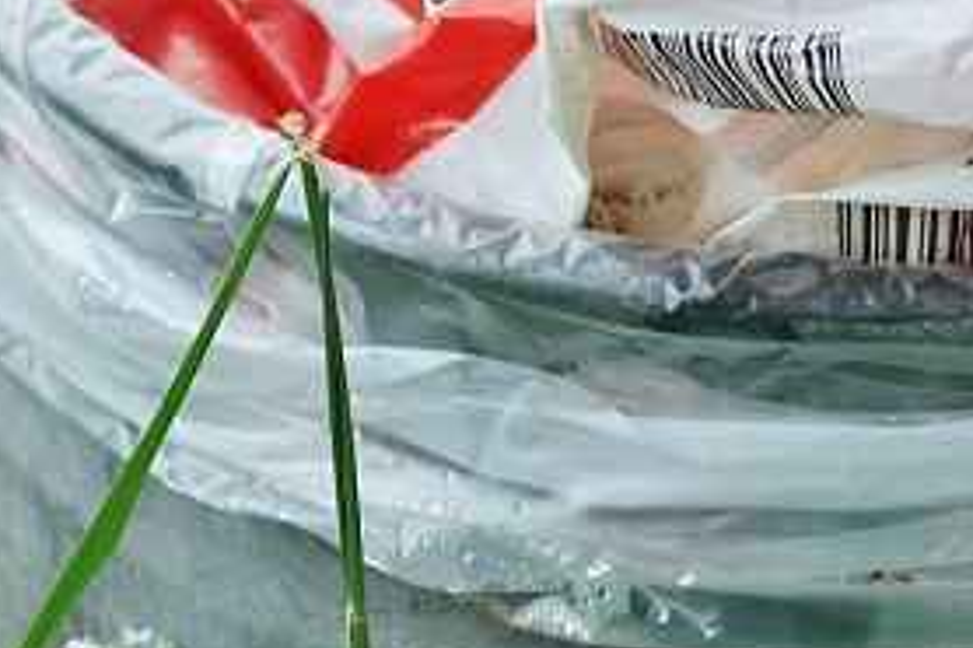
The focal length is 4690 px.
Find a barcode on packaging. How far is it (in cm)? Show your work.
Location: (740, 68)
Edges: (607, 50), (848, 85)
Size in pixels = √((848 − 607)² + (85 − 50)²) = 244 px
Actual size ≈ 3.8 cm
Distance from the camera = focal length × actual size / size in pixels = 4690 × 3.8 / 244 = 73.0 cm
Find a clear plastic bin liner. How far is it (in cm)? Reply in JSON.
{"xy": [582, 341], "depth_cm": 72.1}
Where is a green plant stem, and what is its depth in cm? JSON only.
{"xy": [64, 586], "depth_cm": 67.4}
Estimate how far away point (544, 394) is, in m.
0.728
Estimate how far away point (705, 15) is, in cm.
74.0
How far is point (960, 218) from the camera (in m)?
0.737
